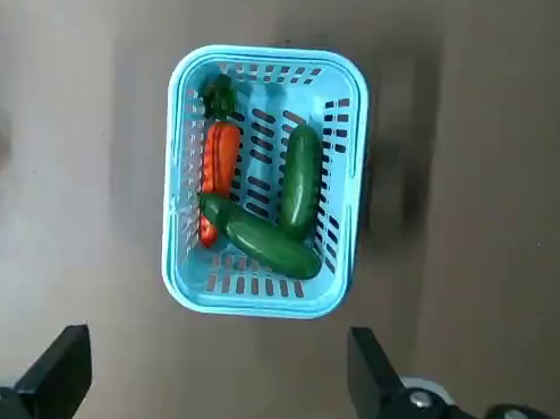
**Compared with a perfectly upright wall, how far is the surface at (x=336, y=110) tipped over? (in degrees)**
5°

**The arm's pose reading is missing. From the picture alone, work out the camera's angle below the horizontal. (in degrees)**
78°

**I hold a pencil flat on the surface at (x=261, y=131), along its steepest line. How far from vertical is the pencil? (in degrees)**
89°

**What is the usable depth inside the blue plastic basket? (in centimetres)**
15.9 cm

